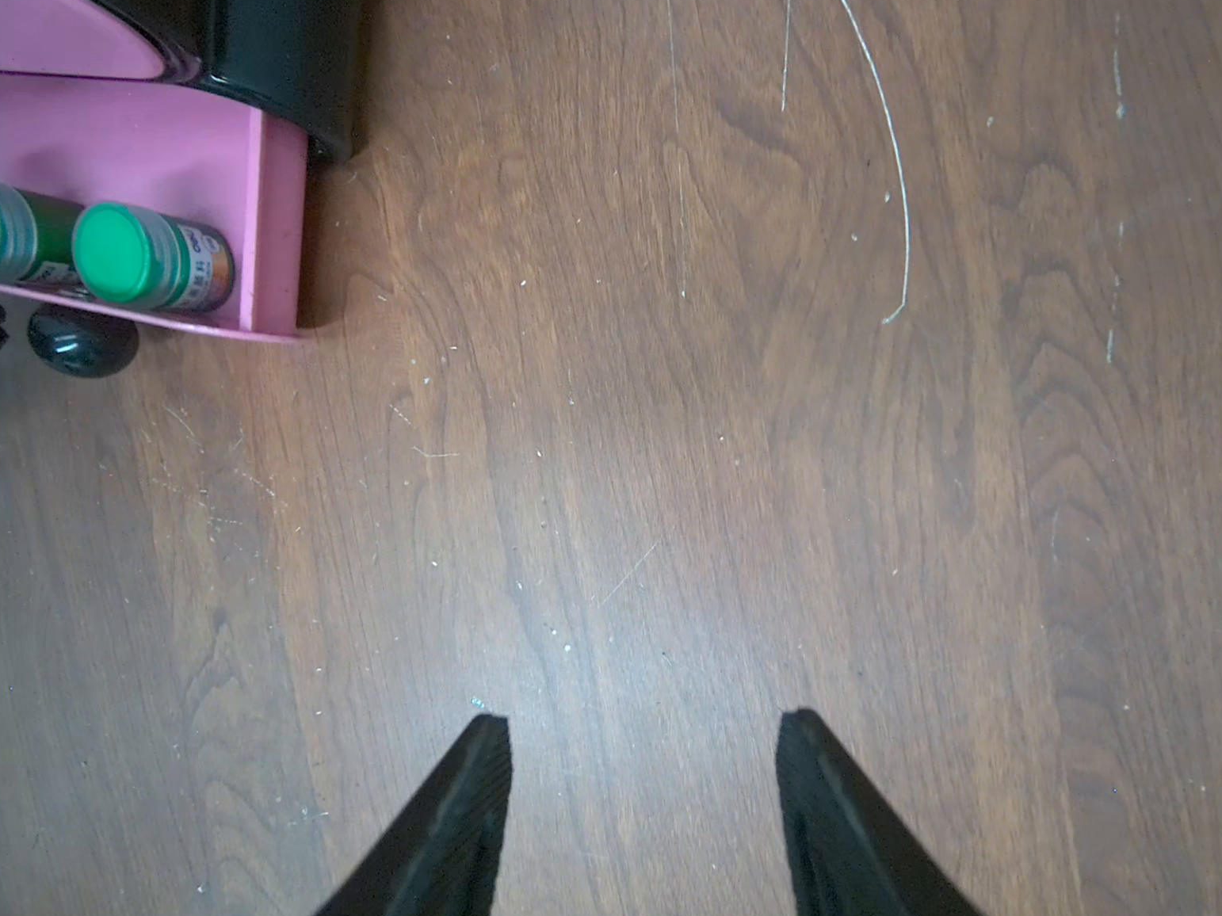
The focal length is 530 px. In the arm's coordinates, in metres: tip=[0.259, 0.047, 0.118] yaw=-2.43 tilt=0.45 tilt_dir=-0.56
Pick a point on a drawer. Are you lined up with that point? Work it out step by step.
Drawer: pixel (273, 222)
Going straight down, the gripper lands at: (695, 576)
Error right in the image: about -0.156 m
Error up in the image: about 0.122 m
Image right, in the arm's axes = (cos(yaw), sin(yaw)) = (cos(-2.43), sin(-2.43)) = (-0.757, -0.653)
Image up, in the arm's axes = (-sin(yaw), cos(yaw)) = (0.653, -0.757)
Move = error right * image right + error up * image up = -0.156 * (-0.757, -0.653) + 0.122 * (0.653, -0.757) = (0.198, 0.010) m
Goal = tip + move = (0.259, 0.047) + (0.198, 0.010) = (0.457, 0.057) m
Distance to move = sqrt(0.198^2 + 0.010^2) = 0.198 m
Lined up (within 0.02 m)? 0.198 >= 0.02, so no
